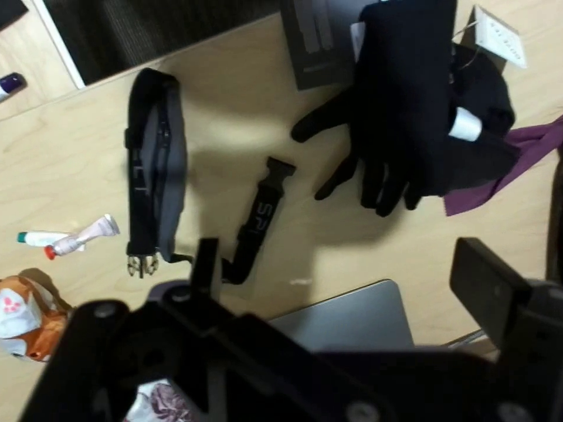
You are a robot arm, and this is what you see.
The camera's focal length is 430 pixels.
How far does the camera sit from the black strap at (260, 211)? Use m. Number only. 0.494
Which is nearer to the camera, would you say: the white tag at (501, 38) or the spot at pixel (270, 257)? white tag at (501, 38)
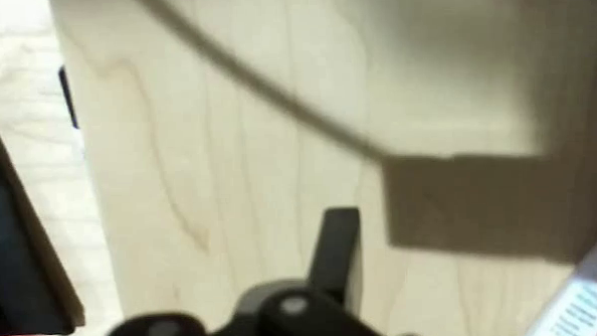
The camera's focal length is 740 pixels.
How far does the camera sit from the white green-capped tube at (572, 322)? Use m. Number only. 0.187
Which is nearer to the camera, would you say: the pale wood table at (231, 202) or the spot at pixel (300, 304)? spot at pixel (300, 304)
